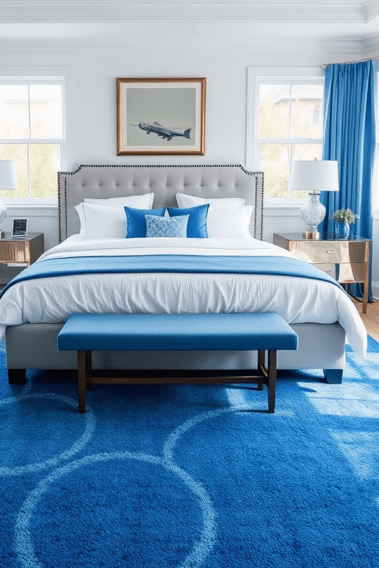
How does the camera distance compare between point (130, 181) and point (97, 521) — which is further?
point (130, 181)

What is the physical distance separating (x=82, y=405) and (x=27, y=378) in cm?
64

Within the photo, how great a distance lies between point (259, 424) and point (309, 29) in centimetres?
385

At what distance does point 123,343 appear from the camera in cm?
275

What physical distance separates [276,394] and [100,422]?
39.7 inches

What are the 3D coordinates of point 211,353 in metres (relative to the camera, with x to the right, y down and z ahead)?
(0.12, 0.39, 3.23)

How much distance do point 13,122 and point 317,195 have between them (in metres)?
3.13

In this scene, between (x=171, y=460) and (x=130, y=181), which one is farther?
(x=130, y=181)

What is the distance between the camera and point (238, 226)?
4.96 metres

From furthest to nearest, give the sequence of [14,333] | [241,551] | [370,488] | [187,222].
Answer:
[187,222] → [14,333] → [370,488] → [241,551]

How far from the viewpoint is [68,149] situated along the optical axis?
547cm

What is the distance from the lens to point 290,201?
5813mm

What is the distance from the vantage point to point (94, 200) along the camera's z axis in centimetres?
538

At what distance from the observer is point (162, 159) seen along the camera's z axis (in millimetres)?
5556

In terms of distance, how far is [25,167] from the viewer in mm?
5595

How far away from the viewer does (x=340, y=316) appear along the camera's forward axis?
3284 mm

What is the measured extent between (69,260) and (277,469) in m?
1.80

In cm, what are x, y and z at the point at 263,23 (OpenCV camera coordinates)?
(65, -232, 486)

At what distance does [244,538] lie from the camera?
6.45 feet

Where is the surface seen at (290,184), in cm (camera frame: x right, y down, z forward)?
(95, -95, 529)

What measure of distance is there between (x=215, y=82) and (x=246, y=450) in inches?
157

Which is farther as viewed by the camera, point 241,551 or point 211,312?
point 211,312

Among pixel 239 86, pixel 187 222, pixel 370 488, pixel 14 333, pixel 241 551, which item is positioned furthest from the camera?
pixel 239 86
